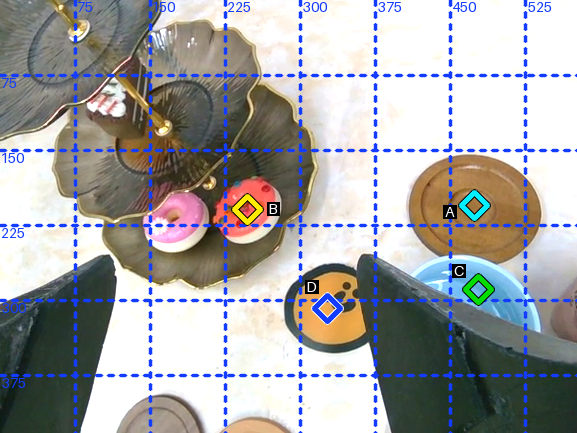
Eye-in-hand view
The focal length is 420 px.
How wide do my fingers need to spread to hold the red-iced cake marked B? ~67 mm
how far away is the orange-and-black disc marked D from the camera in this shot ~388 mm
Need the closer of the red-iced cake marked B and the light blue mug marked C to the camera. The light blue mug
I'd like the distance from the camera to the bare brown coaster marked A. ~385 mm
